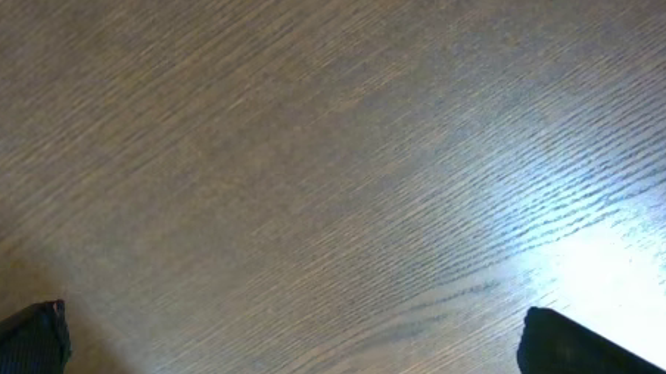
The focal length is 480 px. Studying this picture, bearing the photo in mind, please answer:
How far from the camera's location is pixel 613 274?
0.908 ft

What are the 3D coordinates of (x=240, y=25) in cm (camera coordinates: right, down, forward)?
(-4.4, -7.6, 21.9)

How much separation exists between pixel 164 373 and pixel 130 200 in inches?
4.22

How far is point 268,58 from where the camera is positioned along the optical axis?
0.225 meters

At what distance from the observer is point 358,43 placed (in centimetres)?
22.6

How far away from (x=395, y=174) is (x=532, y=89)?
0.256 ft

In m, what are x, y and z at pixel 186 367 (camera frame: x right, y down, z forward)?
(-0.086, 0.105, 0.277)

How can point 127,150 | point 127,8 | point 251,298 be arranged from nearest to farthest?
point 127,8 < point 127,150 < point 251,298

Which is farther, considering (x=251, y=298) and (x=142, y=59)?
(x=251, y=298)

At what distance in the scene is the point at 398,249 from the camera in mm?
263

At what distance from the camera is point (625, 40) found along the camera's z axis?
236 mm

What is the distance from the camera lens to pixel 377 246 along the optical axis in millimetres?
261

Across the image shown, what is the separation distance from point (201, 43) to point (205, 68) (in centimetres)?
1.2

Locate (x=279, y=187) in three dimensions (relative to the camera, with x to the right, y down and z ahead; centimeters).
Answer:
(-2.8, 0.0, 24.6)

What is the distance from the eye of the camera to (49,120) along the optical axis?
0.740 ft

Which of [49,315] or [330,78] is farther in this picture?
[330,78]

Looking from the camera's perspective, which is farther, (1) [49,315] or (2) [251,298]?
(2) [251,298]

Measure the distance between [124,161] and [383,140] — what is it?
0.434 ft

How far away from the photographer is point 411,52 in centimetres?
23.0

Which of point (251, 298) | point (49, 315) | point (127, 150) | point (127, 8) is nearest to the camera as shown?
point (49, 315)

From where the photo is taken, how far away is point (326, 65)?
228 mm

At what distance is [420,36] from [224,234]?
14.1cm

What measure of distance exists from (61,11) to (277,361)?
21.9cm
